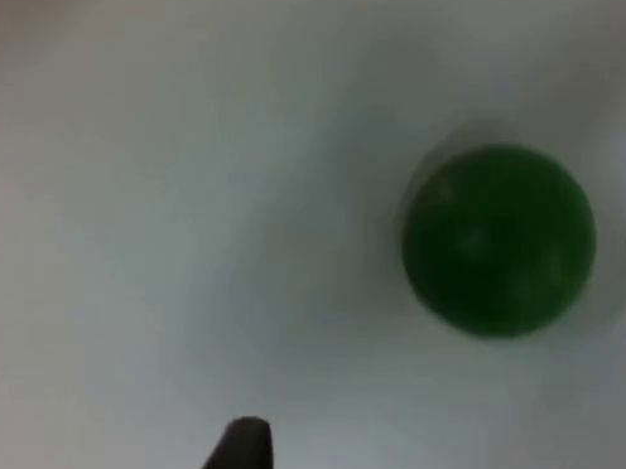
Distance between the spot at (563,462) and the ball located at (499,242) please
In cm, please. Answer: 7 cm
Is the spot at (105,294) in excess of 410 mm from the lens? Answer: nope
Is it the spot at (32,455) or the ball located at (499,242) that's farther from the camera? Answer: the spot at (32,455)
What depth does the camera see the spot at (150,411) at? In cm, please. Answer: 20 cm
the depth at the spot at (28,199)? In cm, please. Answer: 21 cm
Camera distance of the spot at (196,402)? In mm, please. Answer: 202 mm
